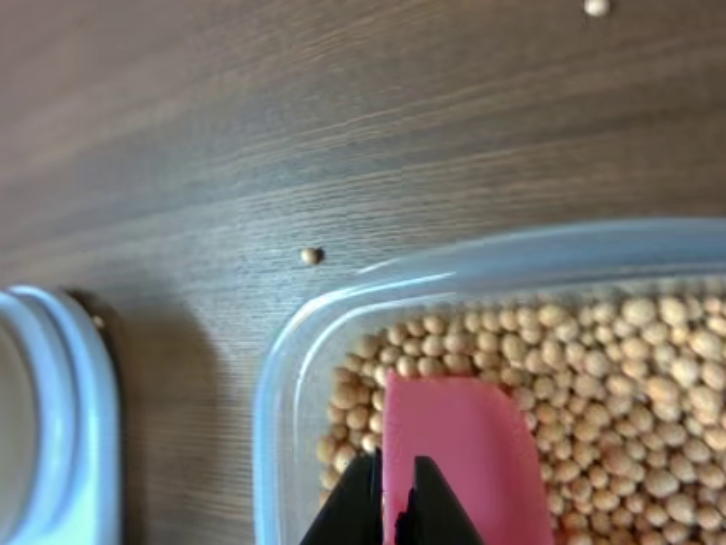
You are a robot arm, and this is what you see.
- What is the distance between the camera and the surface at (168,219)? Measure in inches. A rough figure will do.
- 12 in
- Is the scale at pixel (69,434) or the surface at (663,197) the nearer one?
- The surface at (663,197)
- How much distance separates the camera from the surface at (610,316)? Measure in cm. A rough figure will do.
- 14 cm
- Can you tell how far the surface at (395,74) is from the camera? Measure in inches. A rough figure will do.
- 9 in
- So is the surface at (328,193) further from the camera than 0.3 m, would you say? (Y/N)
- N
